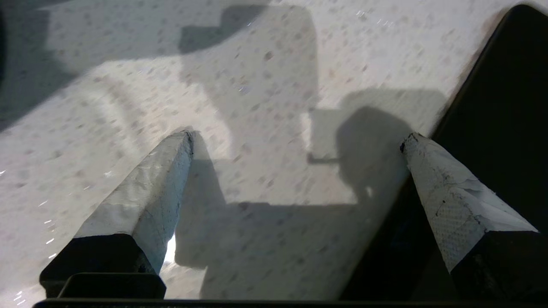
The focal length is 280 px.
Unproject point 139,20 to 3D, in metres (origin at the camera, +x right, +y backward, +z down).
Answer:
(-0.068, -0.137, -0.069)

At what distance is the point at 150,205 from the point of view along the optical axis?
8.8 centimetres

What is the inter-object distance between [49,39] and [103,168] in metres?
0.072

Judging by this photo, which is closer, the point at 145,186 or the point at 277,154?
the point at 145,186

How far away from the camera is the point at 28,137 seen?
12.8 cm

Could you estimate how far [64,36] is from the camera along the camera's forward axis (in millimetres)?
136

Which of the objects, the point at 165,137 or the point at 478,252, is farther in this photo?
the point at 165,137

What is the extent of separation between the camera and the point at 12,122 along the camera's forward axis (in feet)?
0.424

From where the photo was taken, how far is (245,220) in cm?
12.5

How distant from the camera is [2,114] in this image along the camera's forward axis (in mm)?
130

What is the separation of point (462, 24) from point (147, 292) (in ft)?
0.579

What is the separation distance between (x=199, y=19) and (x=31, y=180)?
0.360ft

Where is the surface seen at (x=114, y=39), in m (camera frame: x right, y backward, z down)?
(-0.079, -0.136, -0.059)

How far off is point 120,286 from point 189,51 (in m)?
0.108

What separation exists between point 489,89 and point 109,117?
0.184m

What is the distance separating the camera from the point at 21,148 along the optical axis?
5.02 inches

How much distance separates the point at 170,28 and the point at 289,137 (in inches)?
3.19

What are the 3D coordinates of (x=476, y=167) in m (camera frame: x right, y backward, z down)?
(0.095, -0.128, 0.005)

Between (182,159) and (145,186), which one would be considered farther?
(182,159)

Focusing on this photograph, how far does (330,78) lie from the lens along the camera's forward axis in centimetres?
13.4

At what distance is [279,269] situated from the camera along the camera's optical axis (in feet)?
0.400
